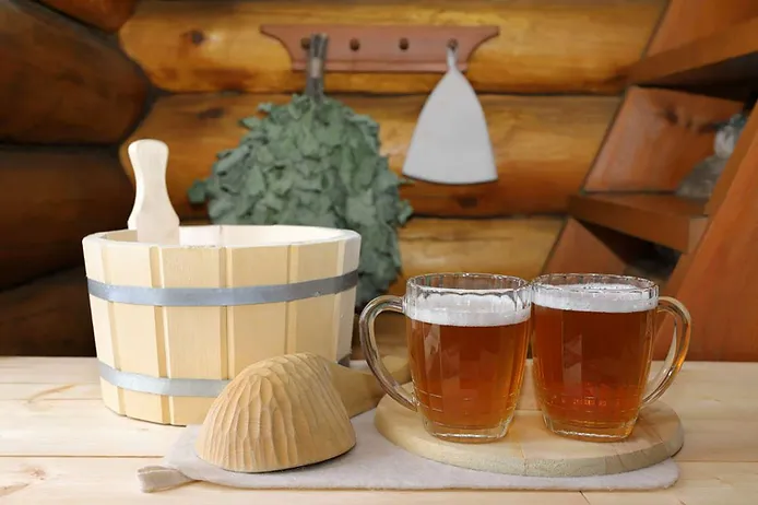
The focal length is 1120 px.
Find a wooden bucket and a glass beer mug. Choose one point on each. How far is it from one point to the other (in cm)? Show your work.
Wooden bucket: at (213, 310), depth ≈ 93.1 cm
Glass beer mug: at (458, 352), depth ≈ 84.8 cm
Offset in the image plane ≈ 19.9 cm
Depth offset = 93.1 − 84.8 = 8.3 cm
Total distance = √(offset in the image plane² + depth offset²) = √(19.9² + 8.3²) = 21.6 cm
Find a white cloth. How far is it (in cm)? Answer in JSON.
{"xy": [383, 471], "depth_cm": 83.2}
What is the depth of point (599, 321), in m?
0.85
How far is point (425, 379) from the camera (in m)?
0.86
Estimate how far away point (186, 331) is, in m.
0.94
